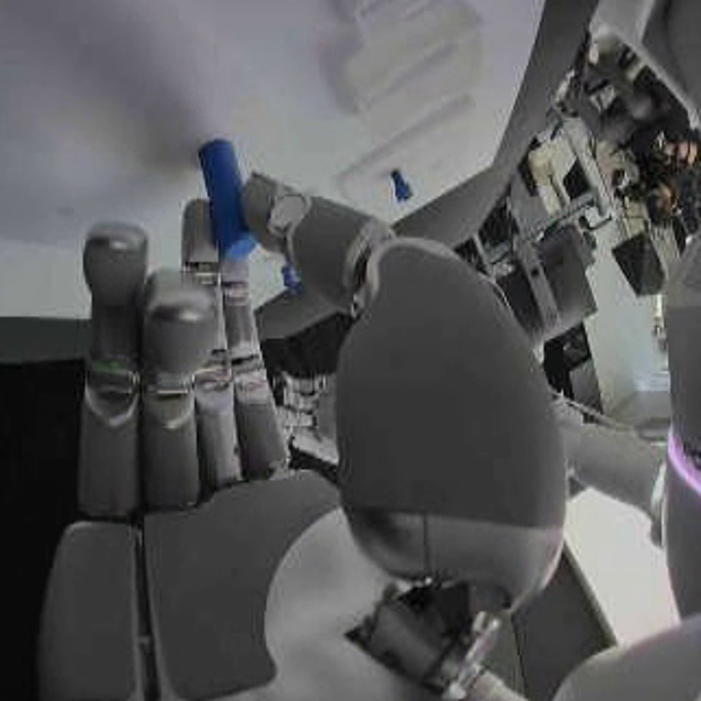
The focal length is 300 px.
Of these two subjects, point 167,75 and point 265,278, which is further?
point 265,278

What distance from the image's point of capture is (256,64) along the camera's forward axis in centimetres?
8.9

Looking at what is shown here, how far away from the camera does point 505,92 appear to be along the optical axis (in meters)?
0.180

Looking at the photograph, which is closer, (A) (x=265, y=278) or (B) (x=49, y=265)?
(B) (x=49, y=265)

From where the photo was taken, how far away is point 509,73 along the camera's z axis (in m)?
0.158

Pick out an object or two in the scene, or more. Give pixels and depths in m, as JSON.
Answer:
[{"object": "small blue peg", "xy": [219, 195], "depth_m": 0.106}]

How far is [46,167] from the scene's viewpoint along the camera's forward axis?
6.5 centimetres

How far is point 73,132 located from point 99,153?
0.016 m

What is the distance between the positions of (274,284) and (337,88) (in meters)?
0.243

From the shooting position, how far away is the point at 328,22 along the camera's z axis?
8.6 centimetres

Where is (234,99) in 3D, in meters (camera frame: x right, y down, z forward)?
(-0.047, -0.087, 0.099)

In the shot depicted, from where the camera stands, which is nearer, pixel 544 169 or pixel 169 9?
pixel 169 9

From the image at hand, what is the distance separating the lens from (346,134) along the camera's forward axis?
15.6cm

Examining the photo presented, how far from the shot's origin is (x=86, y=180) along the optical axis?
0.279ft

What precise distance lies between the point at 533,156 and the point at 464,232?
0.884m

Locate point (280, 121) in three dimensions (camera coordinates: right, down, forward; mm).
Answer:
(-32, -92, 124)

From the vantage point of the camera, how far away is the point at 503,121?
0.221m

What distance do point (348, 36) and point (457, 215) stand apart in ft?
1.289
